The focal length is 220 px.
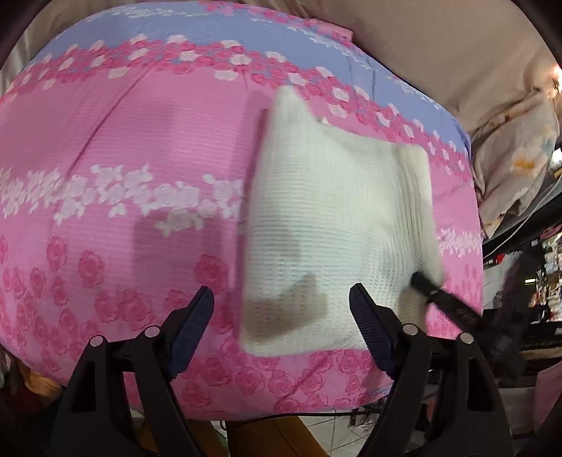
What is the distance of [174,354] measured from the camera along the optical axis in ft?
0.213

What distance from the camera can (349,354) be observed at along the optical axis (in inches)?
9.38

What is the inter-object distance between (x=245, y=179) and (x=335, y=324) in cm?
18.0

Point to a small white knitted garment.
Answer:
[337,225]

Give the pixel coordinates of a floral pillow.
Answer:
[513,158]

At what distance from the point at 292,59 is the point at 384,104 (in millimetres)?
231

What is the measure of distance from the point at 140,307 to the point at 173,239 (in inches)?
3.11

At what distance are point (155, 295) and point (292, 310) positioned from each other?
0.439 ft

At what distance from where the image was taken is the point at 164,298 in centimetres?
18.4

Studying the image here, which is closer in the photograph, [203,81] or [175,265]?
[175,265]

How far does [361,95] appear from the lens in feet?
1.218

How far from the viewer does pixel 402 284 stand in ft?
0.678

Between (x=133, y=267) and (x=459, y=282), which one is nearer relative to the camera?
(x=133, y=267)

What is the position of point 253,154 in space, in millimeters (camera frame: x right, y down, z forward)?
(-33, -91, 253)

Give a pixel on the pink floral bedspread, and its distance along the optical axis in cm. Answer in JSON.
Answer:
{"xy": [123, 175], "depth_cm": 19.0}

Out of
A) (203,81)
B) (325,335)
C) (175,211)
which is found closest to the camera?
(325,335)

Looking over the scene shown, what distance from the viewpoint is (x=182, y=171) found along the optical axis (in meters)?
0.217

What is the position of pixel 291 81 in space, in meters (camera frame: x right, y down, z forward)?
(0.017, -0.255, 0.311)

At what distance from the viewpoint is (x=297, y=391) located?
0.202 metres

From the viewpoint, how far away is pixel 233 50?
0.289 m
